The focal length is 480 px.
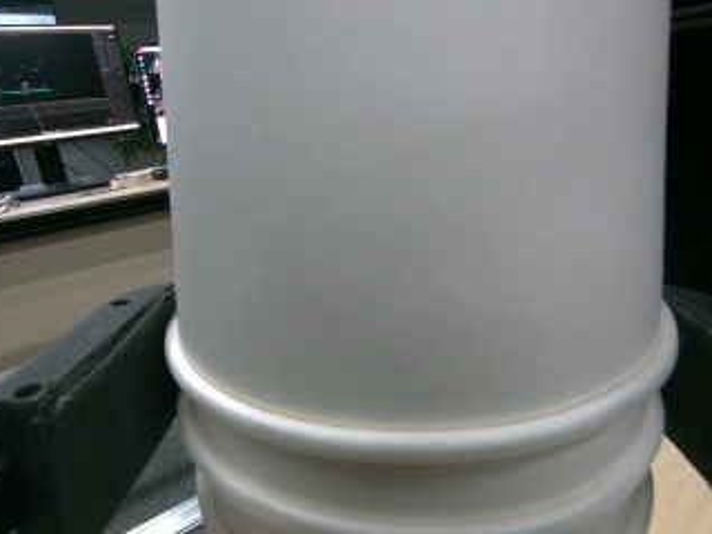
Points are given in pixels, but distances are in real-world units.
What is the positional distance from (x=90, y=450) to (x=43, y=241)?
1.314m

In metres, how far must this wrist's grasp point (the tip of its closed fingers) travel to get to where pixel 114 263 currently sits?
1.314

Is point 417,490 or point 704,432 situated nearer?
point 417,490

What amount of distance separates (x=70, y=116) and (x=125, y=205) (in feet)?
1.886

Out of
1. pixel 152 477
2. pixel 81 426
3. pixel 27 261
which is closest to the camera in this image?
pixel 81 426

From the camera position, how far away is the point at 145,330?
0.080 metres

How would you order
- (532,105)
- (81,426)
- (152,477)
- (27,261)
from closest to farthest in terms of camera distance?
(532,105) < (81,426) < (27,261) < (152,477)

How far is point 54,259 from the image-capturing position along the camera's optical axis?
1.186m

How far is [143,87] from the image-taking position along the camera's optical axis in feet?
5.072

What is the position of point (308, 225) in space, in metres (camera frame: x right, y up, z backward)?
(-0.005, 0.004, -0.047)

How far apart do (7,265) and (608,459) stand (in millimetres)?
1371

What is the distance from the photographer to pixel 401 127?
1.71 inches

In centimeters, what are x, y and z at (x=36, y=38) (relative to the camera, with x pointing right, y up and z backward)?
(-90.9, 65.0, -138.7)

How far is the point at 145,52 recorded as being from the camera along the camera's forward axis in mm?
1531

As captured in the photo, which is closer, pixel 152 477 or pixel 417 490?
pixel 417 490

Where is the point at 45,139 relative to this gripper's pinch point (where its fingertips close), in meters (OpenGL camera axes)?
(-0.935, 0.388, -1.335)

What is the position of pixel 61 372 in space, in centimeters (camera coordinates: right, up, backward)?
(-3.9, -1.4, -6.4)

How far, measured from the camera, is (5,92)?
138.4cm

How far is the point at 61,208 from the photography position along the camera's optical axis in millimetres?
1047

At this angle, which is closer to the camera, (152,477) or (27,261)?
(27,261)

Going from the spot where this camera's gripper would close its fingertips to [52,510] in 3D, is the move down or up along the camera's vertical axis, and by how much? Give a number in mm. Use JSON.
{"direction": "down", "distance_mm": 23}

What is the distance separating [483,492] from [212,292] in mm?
37

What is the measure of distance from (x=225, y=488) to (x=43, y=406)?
24mm

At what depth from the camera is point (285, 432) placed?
5.2cm

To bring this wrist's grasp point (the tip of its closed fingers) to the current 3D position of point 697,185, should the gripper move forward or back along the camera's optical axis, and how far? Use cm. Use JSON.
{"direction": "forward", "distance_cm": 75.6}

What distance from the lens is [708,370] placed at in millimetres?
72

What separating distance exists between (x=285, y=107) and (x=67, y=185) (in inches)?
61.06
